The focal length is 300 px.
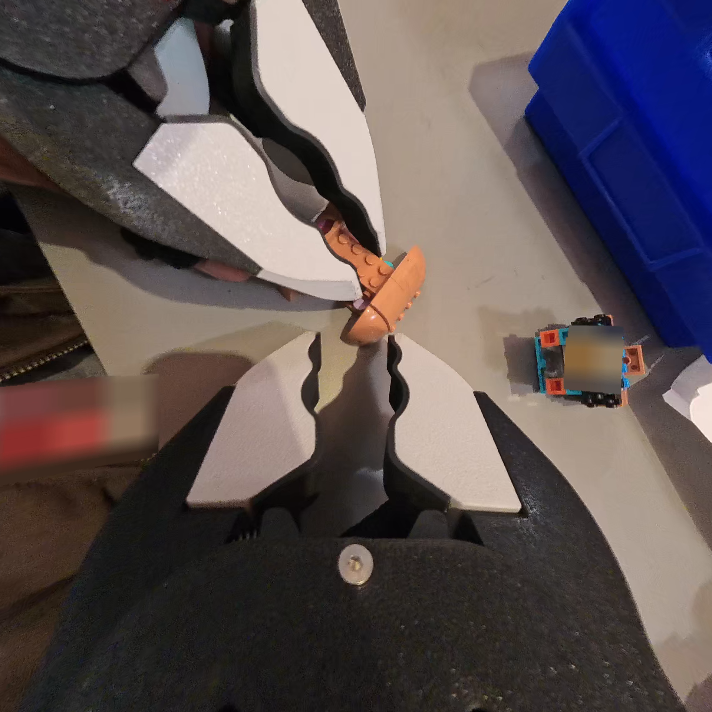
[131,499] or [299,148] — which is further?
[299,148]

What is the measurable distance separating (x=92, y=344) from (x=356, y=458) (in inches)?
4.98

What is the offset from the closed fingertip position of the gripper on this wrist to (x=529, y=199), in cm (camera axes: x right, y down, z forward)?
(11.4, -9.4, 5.1)

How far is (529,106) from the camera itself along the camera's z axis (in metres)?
0.20

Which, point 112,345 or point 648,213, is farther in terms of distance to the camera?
point 648,213

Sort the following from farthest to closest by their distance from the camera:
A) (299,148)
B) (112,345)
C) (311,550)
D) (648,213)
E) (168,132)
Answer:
(648,213)
(112,345)
(299,148)
(168,132)
(311,550)

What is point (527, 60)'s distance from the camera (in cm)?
21.8

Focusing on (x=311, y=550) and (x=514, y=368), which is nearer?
(x=311, y=550)

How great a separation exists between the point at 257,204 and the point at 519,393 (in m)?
0.16

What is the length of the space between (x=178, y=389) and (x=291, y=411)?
3.03 inches

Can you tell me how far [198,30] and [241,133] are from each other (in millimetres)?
39

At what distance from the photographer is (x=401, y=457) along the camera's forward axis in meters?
0.07

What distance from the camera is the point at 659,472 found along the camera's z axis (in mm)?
178

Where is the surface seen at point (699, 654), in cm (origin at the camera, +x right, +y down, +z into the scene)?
(18.7, 16.3, 16.3)

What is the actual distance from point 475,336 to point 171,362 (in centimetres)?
15.5

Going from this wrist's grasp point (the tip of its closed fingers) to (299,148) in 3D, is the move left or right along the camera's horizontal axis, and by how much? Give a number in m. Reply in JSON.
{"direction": "left", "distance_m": 0.019}

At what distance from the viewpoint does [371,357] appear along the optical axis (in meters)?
0.15

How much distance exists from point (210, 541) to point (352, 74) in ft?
0.45

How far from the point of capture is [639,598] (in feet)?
0.53

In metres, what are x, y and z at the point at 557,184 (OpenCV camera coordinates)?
(0.136, -0.116, 0.202)

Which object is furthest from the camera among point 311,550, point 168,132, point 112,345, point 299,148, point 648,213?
point 648,213

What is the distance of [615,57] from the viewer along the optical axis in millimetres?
147

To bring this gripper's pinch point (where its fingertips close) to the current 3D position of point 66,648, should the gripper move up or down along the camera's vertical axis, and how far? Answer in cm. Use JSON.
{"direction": "down", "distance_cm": 5.1}

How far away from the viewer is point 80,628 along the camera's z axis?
4.5 centimetres

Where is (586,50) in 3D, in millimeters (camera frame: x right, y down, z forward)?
(117, -155, 152)

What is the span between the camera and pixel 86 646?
0.142 ft

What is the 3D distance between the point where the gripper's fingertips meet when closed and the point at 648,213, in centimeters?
17.1
